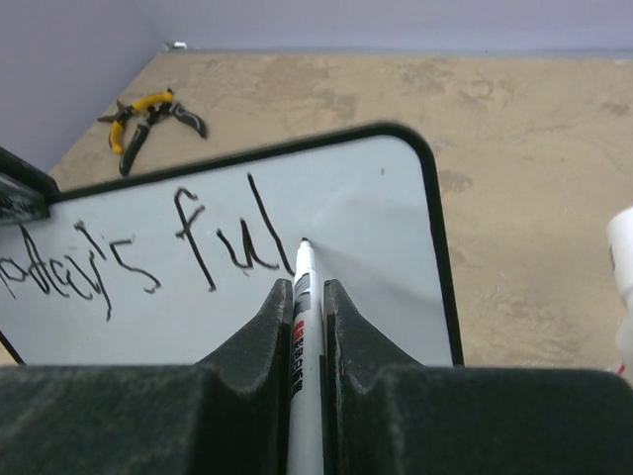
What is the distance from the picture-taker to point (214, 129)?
1.892 ft

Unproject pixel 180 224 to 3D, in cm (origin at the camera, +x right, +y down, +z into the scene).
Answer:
(-6.8, -0.7, 21.3)

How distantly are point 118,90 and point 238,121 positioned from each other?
311mm

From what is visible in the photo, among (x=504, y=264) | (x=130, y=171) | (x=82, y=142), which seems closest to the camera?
(x=504, y=264)

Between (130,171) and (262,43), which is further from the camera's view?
(262,43)

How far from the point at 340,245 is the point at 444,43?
17.86 inches

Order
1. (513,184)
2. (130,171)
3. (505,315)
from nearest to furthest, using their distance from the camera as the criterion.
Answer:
(505,315) → (513,184) → (130,171)

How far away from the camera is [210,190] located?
20.0 centimetres

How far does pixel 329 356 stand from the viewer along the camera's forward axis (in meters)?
0.099

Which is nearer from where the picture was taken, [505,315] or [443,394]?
[443,394]

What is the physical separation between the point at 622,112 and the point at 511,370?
0.461m

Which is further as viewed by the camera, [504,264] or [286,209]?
[504,264]

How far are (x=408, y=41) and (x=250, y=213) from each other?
0.462 m

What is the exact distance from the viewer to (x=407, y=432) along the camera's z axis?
31 millimetres

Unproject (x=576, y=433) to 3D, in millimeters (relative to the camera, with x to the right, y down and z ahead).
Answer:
(19, 14, 30)

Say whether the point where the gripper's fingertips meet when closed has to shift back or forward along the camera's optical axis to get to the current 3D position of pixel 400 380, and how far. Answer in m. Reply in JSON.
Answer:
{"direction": "back", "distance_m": 0.114}

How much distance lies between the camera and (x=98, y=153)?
63.4 cm

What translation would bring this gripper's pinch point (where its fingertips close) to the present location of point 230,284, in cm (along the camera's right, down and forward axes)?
(-4.2, -0.4, 7.7)

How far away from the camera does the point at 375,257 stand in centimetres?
19.9

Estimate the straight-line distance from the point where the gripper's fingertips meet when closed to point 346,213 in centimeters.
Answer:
6.1

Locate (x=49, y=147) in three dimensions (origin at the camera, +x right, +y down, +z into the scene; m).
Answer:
(-0.414, -0.139, 0.660)

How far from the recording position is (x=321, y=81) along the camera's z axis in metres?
0.561

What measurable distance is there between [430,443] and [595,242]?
36.6cm

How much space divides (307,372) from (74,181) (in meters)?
0.628

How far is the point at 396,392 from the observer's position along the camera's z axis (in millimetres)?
33

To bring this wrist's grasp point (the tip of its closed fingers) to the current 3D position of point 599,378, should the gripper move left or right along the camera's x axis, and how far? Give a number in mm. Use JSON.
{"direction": "right", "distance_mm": 25}

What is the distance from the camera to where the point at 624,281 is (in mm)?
158
